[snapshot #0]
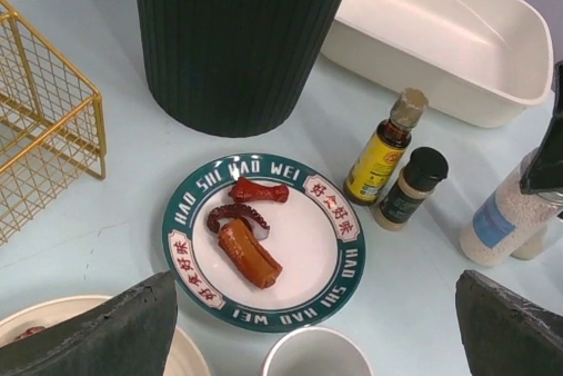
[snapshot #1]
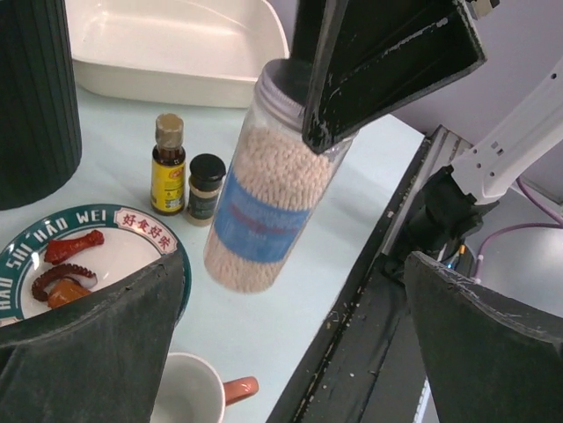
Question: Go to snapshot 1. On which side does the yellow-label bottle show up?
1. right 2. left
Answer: 2

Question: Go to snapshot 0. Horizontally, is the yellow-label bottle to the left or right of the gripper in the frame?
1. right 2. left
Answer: 1

